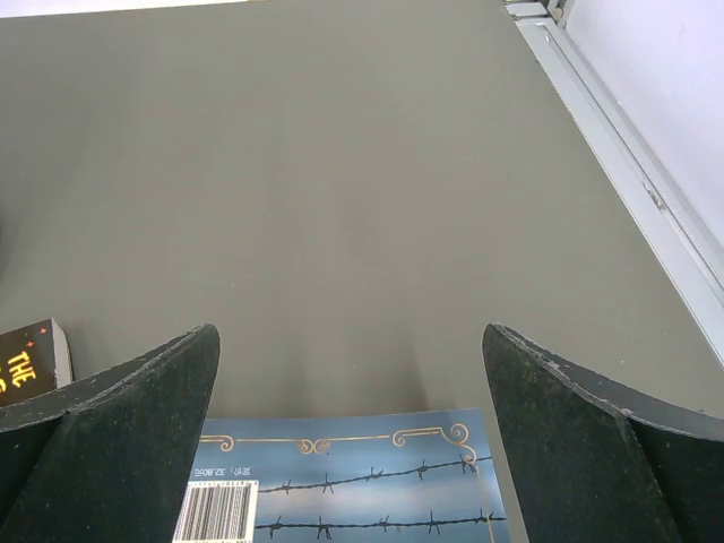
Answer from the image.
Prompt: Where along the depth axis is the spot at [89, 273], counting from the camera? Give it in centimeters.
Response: Approx. 25.1 cm

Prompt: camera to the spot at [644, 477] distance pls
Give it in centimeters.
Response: Approx. 6.8 cm

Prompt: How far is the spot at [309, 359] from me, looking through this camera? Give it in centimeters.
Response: Approx. 22.6 cm

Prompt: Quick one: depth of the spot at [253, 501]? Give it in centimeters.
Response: Approx. 16.8 cm

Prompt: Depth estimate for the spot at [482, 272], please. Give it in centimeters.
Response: Approx. 25.6 cm

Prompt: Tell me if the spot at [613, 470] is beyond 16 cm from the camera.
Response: No

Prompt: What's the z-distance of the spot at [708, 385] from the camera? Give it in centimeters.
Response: Approx. 22.2 cm

